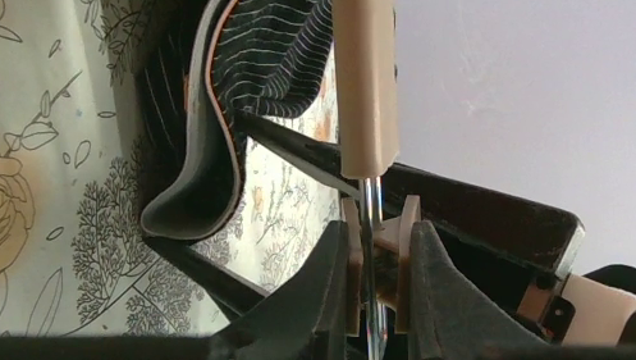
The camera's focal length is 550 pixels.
How far off is the surface at 572,168 from whoever took this picture? Use a full sentence. Answer: The camera's distance to the surface at 572,168 comes out to 856 mm.
How much distance lies between the surface at 138,324 and the surface at 168,205, point to point? Use a full sentence. Answer: The surface at 168,205 lies at a distance from the surface at 138,324 of about 39 mm.
What's the distance from my viewpoint to the surface at 133,219? Use a full sentence. Answer: The surface at 133,219 has a depth from the camera of 181 mm.
Find the distance between the surface at 188,4 and the camera. Use a full sentence. Answer: The estimated depth of the surface at 188,4 from the camera is 212 mm.
Tell me how far into the scene the surface at 509,223 sits, measured from the camera. Use a full sentence. Answer: In this image, the depth of the surface at 509,223 is roughly 180 mm.
What's the distance to the surface at 168,205 from the camera position? Use a full sentence. Answer: The surface at 168,205 sits 190 mm from the camera.
How far away does the surface at 138,324 sit from the point where this was shot? Use a full sentence. Answer: The depth of the surface at 138,324 is 188 mm.
